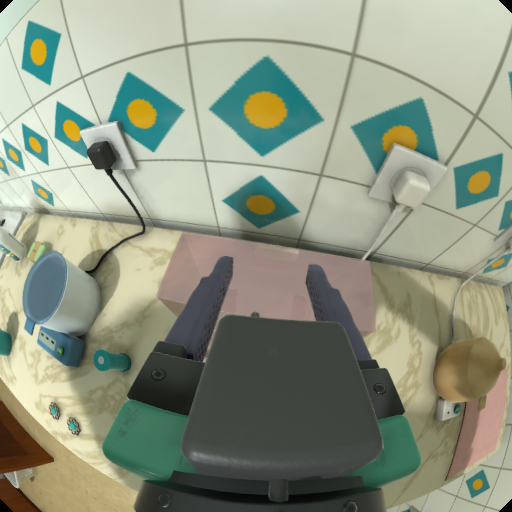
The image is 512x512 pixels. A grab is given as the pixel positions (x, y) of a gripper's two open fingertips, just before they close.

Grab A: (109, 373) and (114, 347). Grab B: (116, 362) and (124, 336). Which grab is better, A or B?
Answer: A

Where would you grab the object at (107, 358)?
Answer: [[112, 345], [113, 378]]

